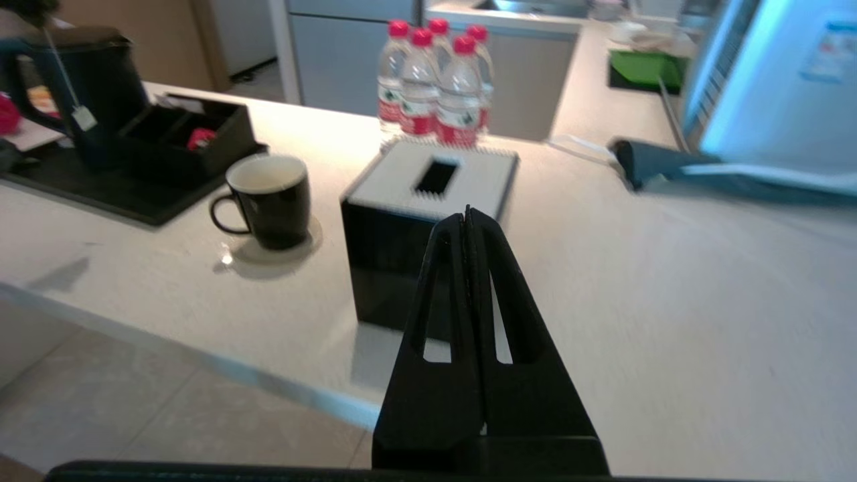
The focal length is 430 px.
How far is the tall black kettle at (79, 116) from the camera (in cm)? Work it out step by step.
Real span ≈ 20.1 cm
Opposite edges: (62, 29), (90, 166)
Span in the image = √((90 − 62)² + (166 − 29)²) = 140 px
Depth = focal length × real span ÷ span in the image = 430 × 20.1 ÷ 140 = 61.7 cm
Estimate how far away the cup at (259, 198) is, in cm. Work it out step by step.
Real span ≈ 10.6 cm
Opposite edges: (256, 239), (264, 155)
Span in the image = √((264 − 256)² + (239 − 155)²) = 84 px
Depth = focal length × real span ÷ span in the image = 430 × 10.6 ÷ 84 = 54.3 cm
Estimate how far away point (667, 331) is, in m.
0.451
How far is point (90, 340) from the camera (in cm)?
152.7
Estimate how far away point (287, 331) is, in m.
0.442
